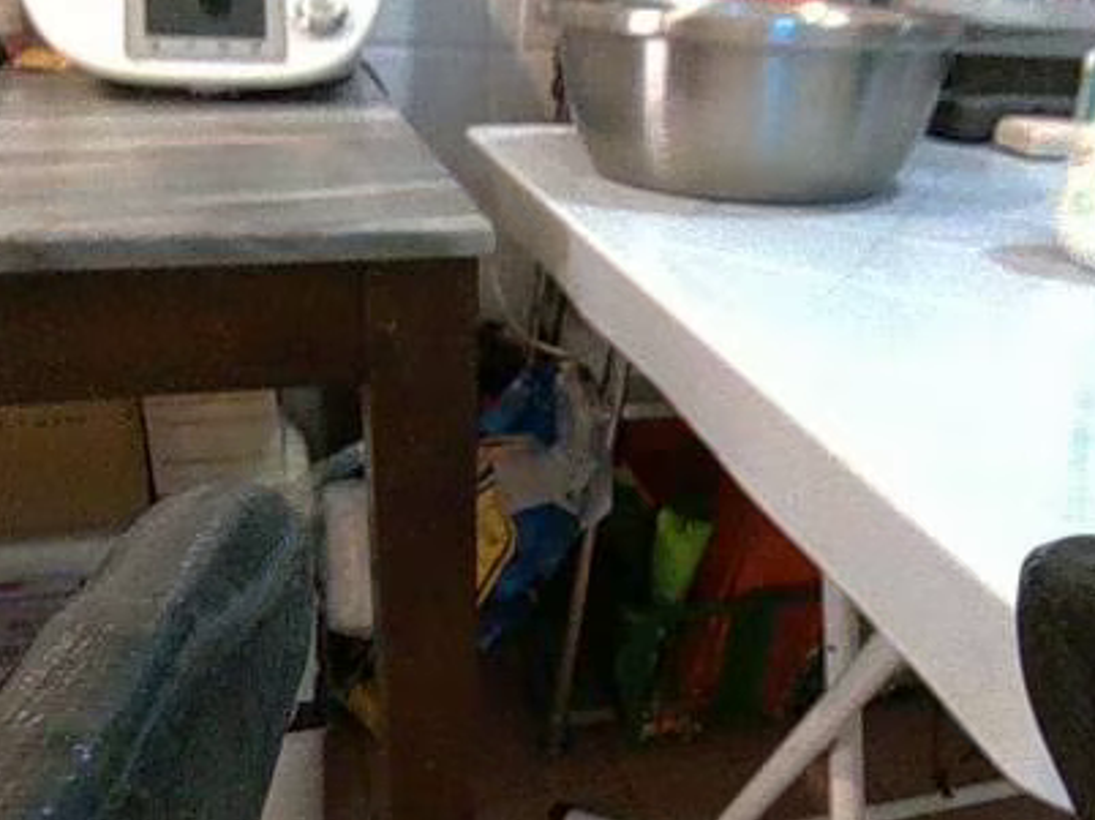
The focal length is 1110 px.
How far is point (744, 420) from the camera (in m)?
0.398
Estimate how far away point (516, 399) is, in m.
1.055
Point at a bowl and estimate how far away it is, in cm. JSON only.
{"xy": [742, 99], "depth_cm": 61.9}
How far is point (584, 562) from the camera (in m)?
1.127
